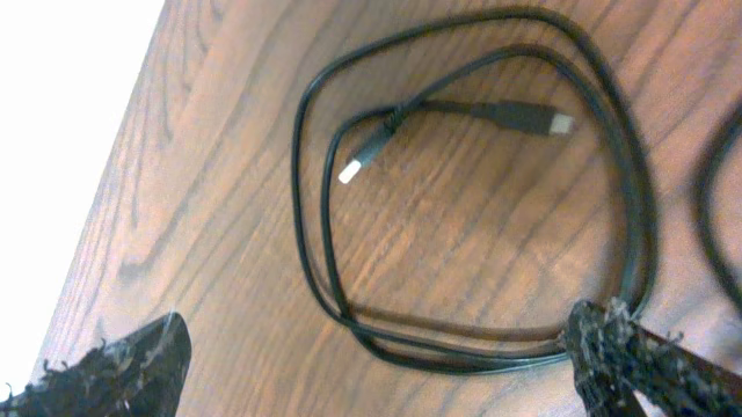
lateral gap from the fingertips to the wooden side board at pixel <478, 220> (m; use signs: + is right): 0.04
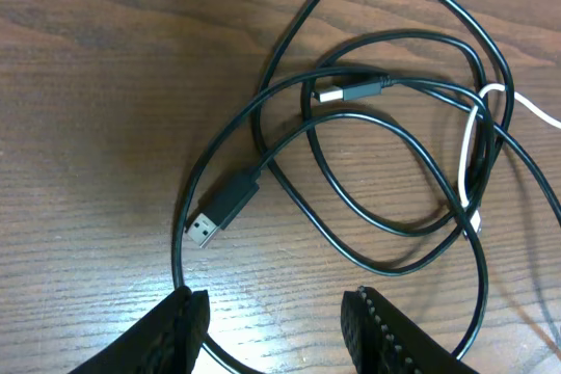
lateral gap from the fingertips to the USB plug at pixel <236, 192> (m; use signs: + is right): -0.02
